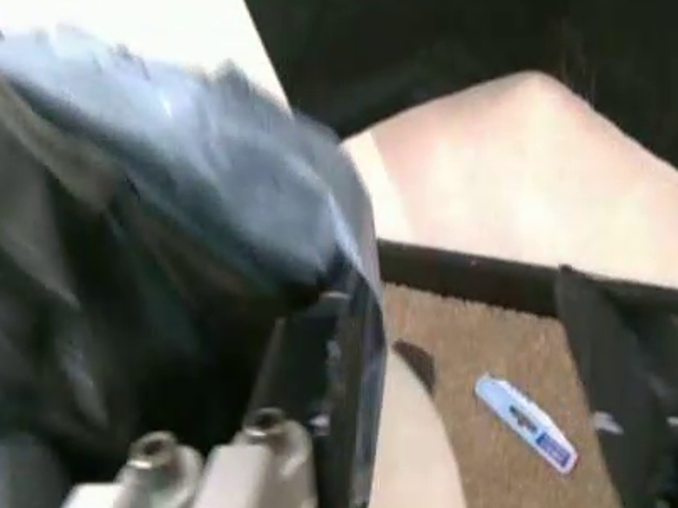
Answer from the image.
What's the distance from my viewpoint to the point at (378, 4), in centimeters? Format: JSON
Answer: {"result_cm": 35.2}
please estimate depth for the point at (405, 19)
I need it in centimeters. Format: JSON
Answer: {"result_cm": 35.5}
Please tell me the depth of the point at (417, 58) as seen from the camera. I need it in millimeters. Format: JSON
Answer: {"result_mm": 370}
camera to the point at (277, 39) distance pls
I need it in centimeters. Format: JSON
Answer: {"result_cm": 37.9}
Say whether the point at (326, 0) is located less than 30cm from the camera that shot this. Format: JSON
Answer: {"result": false}
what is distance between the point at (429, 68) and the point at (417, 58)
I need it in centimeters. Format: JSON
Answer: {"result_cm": 1.0}
